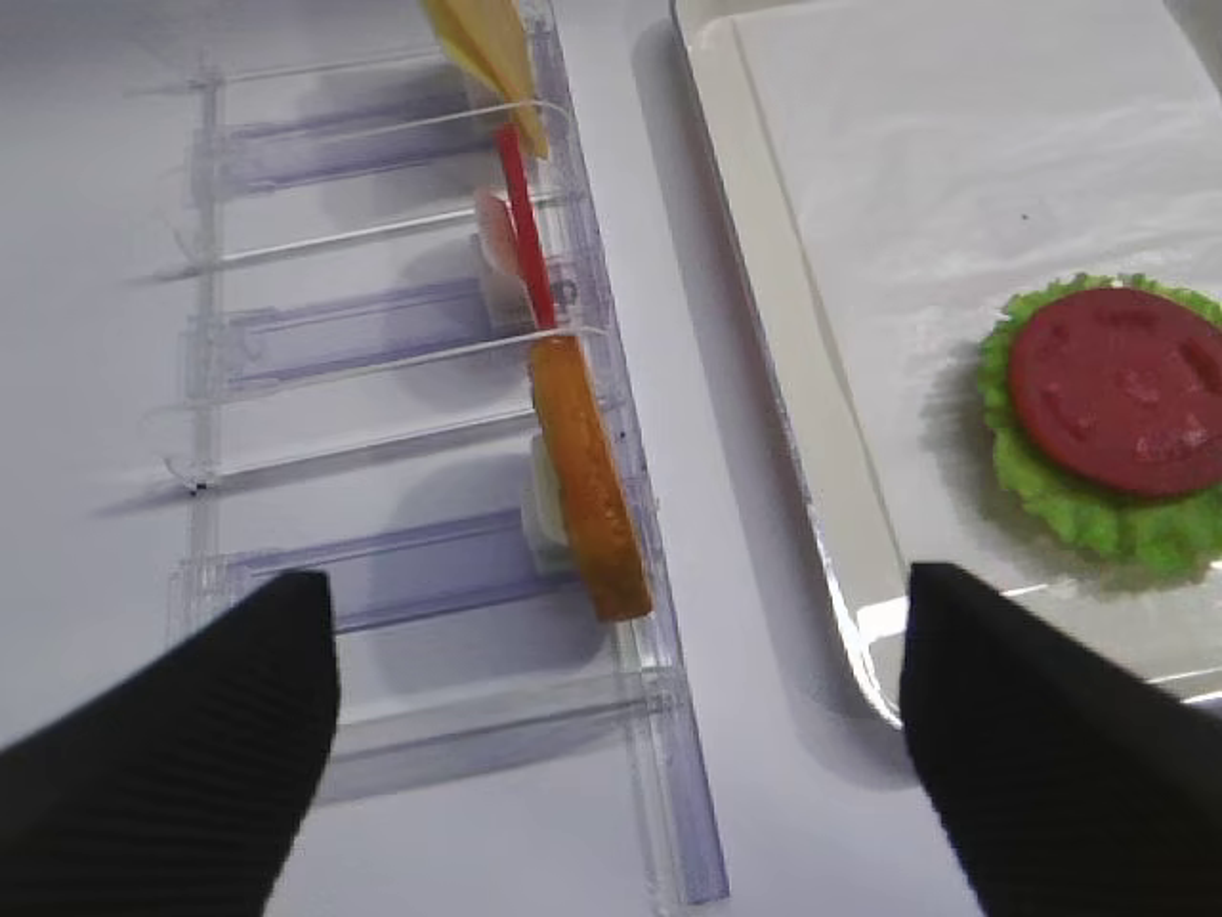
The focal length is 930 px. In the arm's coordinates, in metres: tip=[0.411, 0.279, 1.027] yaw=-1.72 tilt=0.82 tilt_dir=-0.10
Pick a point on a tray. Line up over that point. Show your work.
Tray: at (913, 180)
Spot straight below the gripper: (647, 772)
Error right in the picture ≈ 0.125 m
Error up in the picture ≈ 0.244 m
Picture right, in the arm's axes = (cos(yaw), sin(yaw)) = (cos(-1.72), sin(-1.72)) = (-0.149, -0.989)
Picture up, in the arm's axes = (-sin(yaw), cos(yaw)) = (0.989, -0.149)
Move = error right × picture right + error up × picture up = 0.125 × (-0.149, -0.989) + 0.244 × (0.989, -0.149) = (0.223, -0.160) m
New position = tip + move = (0.411, 0.279) + (0.223, -0.160) = (0.634, 0.119) m
Distance to move = √(0.223² + (-0.160)²) = 0.274 m
Lined up to begin with (within 0.02 m)? 0.274 ≥ 0.02, so no
